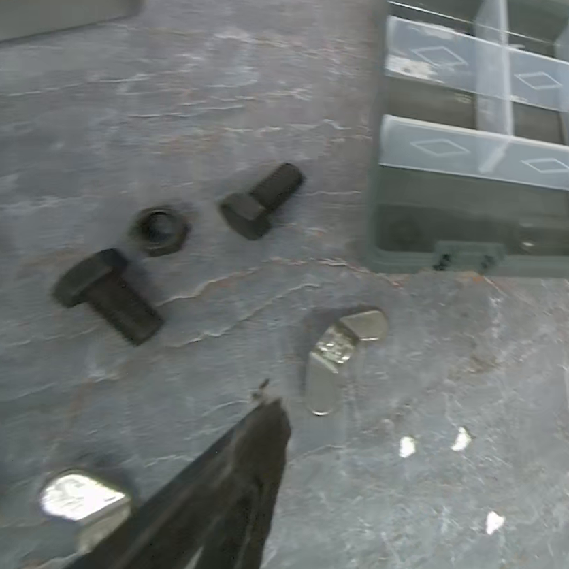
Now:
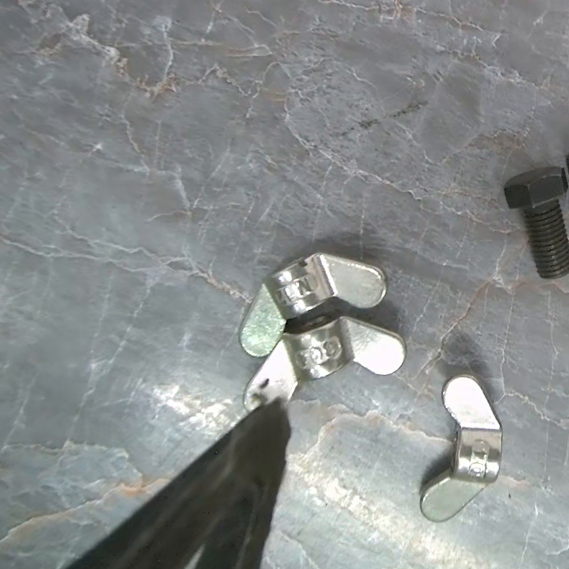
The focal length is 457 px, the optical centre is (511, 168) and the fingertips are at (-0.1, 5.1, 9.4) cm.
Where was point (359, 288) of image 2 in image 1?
out of view
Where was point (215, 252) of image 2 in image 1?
out of view
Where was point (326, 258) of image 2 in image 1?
out of view
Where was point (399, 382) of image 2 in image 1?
[6, 530]
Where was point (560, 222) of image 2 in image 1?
[128, 293]
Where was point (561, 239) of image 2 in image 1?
[133, 306]
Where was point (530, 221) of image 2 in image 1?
[98, 308]
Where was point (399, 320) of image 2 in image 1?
out of view
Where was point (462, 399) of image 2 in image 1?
[67, 497]
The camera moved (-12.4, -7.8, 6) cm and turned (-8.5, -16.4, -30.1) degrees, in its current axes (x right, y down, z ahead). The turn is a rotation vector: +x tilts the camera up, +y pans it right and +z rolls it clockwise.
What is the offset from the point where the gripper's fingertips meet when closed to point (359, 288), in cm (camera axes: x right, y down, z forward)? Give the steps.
In image 1: out of view, so can't triangulate
Depth ≈ 16.2 cm
Right of the camera ≈ -5.4 cm
Down from the camera ≈ 4.0 cm
From the fingertips = (right, down, depth) - fingertips = (-5.4, 4.0, 16.2) - (-0.1, 5.1, 9.4) = (-5.3, -1.1, 6.8) cm
Is that point where the fingertips would close? no
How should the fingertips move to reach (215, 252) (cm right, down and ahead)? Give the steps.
In image 1: out of view, so can't triangulate
Depth ≈ 16.5 cm
Right of the camera ≈ -10.8 cm
Down from the camera ≈ 2.8 cm
From the fingertips = (right, down, depth) - fingertips = (-10.8, 2.8, 16.5) - (-0.1, 5.1, 9.4) = (-10.7, -2.3, 7.1) cm
Is that point where the fingertips would close? no
